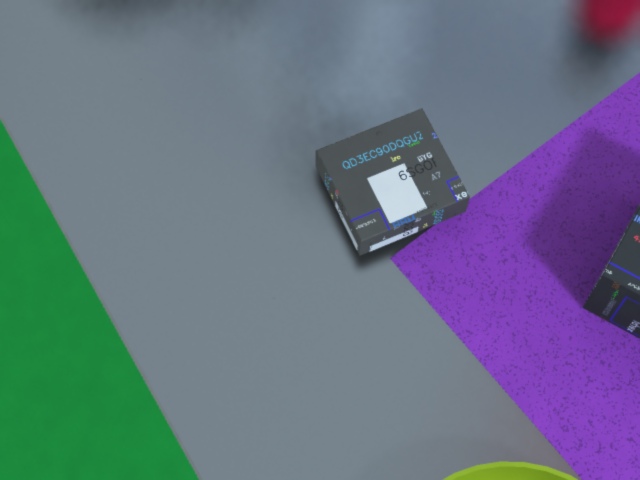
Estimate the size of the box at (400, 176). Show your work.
Real size ~ 8.6 cm
Edges: (334, 204), (448, 157)
Size in the image = sqrt((448 - 334)**2 + (204 - 157)**2) = 123 px
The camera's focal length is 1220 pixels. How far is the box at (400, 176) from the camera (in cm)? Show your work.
Depth = focal length * real size / size in the image = 1220 * 8.6 / 123 = 85.3 cm
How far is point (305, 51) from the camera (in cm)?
91.2
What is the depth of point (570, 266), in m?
0.85
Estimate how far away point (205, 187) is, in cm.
86.9
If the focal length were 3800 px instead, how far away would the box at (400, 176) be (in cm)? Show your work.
Depth = focal length * real size / size in the image = 3800 * 8.6 / 123 = 265.7 cm
